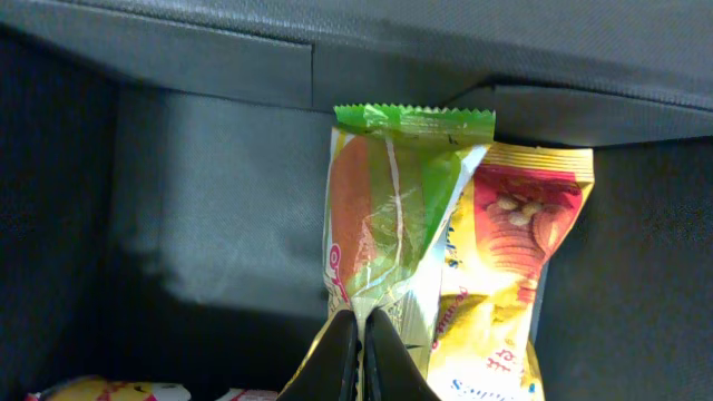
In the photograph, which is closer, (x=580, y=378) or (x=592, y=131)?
(x=592, y=131)

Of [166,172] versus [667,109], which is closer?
[667,109]

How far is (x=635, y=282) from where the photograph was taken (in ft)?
0.406

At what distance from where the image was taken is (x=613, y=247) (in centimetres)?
13.5

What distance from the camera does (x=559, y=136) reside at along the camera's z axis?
0.133m

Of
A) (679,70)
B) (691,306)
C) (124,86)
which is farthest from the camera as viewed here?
(124,86)

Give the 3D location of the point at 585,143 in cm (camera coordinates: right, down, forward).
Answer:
(8.8, -2.3, 14.0)

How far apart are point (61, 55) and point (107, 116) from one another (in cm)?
3.3

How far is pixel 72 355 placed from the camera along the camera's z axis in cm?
12.8

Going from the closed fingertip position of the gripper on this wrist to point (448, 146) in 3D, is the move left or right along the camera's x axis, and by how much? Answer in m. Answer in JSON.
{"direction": "right", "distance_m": 0.027}

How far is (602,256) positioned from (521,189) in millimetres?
43

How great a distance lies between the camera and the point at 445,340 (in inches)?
5.42

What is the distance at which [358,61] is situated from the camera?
8.3 cm

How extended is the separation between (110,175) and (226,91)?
5.7cm

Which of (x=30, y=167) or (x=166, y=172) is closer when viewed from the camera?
(x=30, y=167)

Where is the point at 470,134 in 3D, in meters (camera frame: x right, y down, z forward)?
(0.033, -0.020, 0.108)

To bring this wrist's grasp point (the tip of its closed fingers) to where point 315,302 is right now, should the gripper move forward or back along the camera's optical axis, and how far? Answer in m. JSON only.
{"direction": "forward", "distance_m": 0.063}

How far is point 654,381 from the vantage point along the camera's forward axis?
0.113 metres

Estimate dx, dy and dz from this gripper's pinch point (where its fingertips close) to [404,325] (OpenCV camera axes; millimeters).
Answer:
(15, 4, 13)

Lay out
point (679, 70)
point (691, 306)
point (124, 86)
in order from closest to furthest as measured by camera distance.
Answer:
1. point (679, 70)
2. point (691, 306)
3. point (124, 86)

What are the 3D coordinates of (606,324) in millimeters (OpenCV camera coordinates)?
(93, 46, 134)

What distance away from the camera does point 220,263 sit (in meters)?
0.152

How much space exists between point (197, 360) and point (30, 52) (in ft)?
0.407

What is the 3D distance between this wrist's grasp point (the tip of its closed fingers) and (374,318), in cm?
1.2

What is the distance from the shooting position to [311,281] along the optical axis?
6.21 inches
